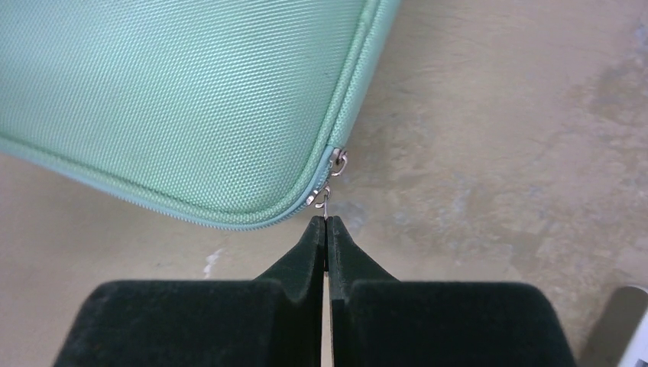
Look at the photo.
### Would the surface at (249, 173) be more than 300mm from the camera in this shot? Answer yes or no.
no

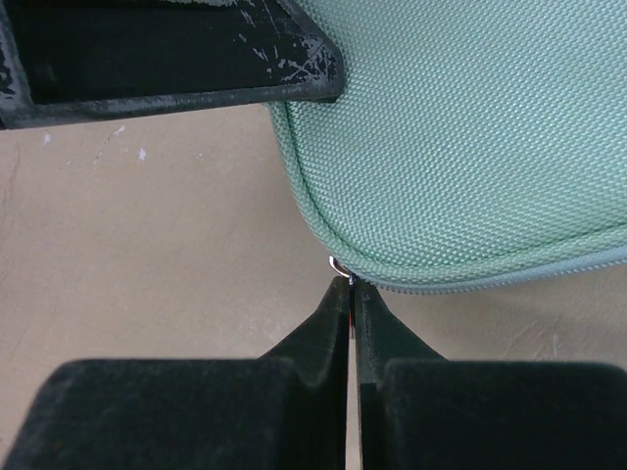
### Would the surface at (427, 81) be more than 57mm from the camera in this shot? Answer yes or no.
yes

